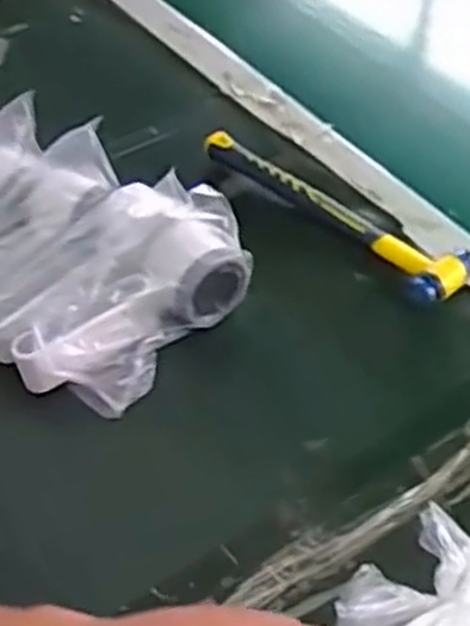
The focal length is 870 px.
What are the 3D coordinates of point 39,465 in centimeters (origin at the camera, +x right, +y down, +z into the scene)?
(-12.9, 10.1, 56.4)

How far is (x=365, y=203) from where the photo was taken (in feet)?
2.317

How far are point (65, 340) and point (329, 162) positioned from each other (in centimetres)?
31.5

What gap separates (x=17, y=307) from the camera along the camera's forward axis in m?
0.574

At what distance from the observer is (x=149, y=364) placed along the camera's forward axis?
584mm

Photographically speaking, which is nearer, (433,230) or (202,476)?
(202,476)

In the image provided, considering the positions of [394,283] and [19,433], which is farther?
[394,283]

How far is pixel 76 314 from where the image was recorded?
56.0 cm

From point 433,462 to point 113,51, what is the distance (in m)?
0.566

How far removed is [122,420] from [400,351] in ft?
0.663

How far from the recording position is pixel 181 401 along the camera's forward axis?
1.920 feet

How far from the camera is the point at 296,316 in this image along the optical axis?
0.654 m

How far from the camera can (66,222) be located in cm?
61.3

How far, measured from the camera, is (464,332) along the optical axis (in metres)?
0.616

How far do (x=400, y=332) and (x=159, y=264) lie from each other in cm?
18.1

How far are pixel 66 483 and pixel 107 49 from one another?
0.522 m

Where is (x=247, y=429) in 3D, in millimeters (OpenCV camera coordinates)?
(8, 77, 567)

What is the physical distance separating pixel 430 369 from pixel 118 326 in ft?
0.707

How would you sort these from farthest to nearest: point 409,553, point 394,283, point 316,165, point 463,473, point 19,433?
point 316,165 > point 394,283 > point 19,433 > point 463,473 > point 409,553

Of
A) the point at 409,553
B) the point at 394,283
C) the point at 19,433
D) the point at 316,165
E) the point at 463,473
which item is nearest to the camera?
the point at 409,553

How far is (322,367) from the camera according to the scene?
618 millimetres

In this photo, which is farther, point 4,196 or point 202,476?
point 4,196

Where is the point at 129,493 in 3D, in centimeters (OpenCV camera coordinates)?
(-6.6, 11.3, 53.5)
